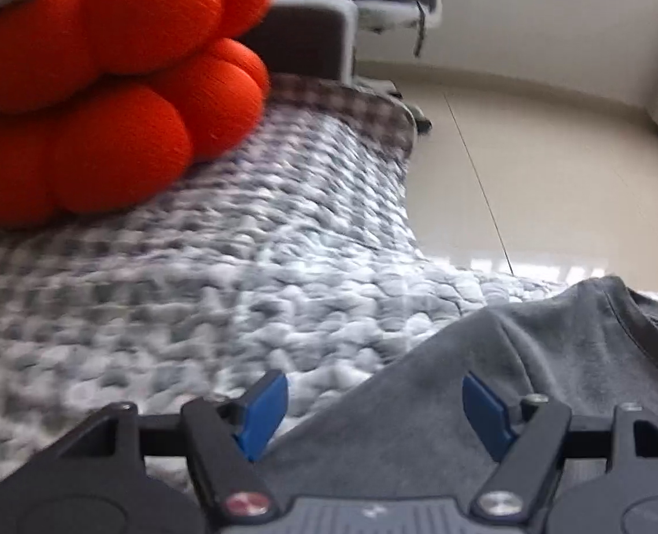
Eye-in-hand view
Which of these is closer to the viewer: the spot at pixel <632, 481> or the spot at pixel <504, 61>?
It's the spot at pixel <632, 481>.
What's the camera depth reading for the spot at pixel <522, 54>?
Estimated at 183.1 cm.
Please tell me the depth of the grey checked blanket @ <176, 273> as seen from the camera.
The camera is 27.4 cm from the grey checked blanket @ <176, 273>.
Which of the two, the grey T-shirt @ <580, 389> or the spot at pixel <413, 471>, is further from the camera?
The grey T-shirt @ <580, 389> is more distant.
